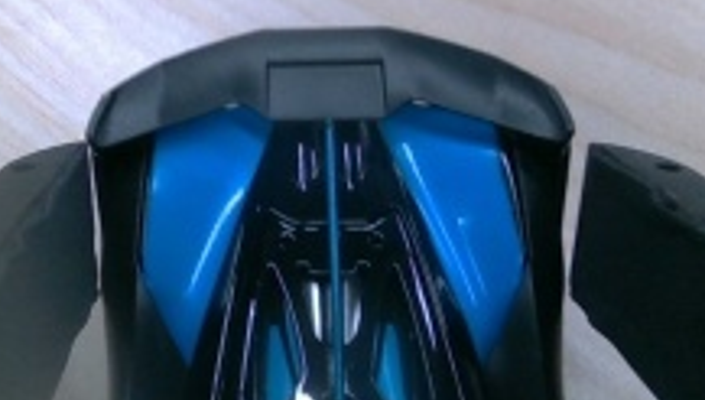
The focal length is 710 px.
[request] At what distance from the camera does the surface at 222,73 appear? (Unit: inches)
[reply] Maybe 3.3 in.
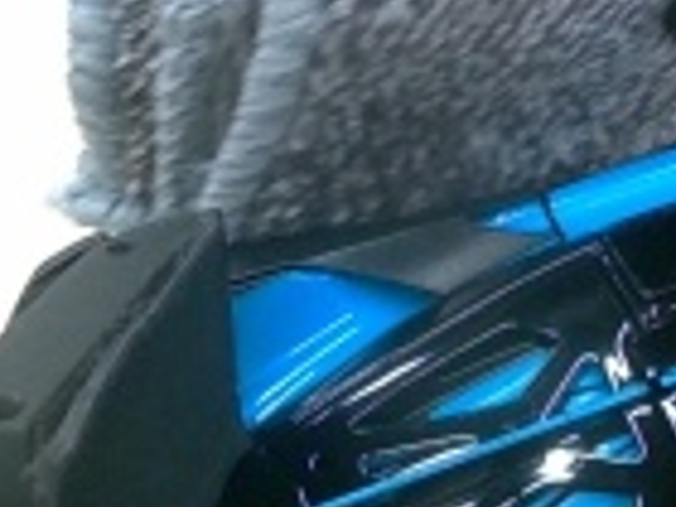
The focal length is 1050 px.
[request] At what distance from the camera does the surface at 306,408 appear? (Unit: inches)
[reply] Maybe 3.6 in.
